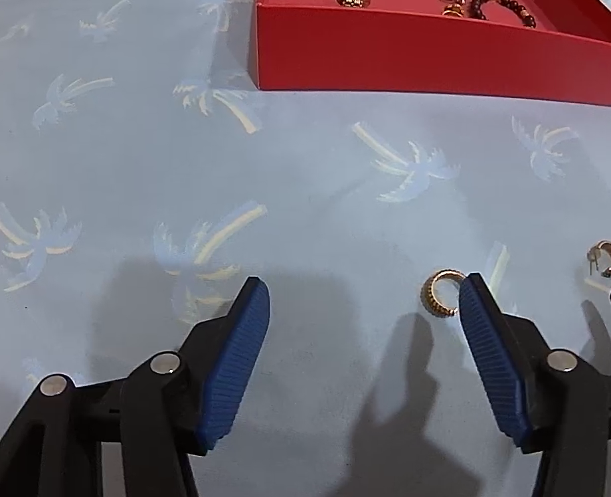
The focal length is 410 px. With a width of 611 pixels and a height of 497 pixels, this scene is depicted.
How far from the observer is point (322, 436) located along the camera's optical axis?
0.391ft

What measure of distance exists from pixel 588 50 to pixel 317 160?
16.7cm

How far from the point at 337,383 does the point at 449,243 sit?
0.071 m

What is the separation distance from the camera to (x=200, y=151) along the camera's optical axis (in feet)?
0.567

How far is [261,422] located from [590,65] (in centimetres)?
24.6

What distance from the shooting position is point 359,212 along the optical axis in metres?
0.161

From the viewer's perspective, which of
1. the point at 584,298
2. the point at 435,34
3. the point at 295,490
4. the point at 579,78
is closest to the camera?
the point at 295,490

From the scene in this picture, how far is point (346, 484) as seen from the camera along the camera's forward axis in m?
0.112

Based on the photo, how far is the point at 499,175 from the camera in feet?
0.569

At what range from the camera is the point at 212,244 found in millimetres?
151

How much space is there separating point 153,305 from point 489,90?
0.198m

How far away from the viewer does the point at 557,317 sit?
0.138m

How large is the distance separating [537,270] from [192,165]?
15.2 cm

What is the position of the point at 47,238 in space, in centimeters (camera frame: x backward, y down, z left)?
(-14.7, 0.1, 10.8)

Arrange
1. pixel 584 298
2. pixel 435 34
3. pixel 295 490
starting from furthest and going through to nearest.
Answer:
pixel 435 34 > pixel 584 298 > pixel 295 490

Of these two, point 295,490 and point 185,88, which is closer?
point 295,490

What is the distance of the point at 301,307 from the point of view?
5.54 inches

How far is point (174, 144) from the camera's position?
0.571 feet

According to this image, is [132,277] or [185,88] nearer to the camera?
[132,277]

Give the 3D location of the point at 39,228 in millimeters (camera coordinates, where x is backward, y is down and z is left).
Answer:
(-148, -3, 114)

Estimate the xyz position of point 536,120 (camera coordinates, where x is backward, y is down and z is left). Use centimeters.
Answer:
(-19.5, -6.9, -12.9)

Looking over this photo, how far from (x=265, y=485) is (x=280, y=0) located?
0.888ft

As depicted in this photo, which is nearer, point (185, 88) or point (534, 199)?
point (534, 199)
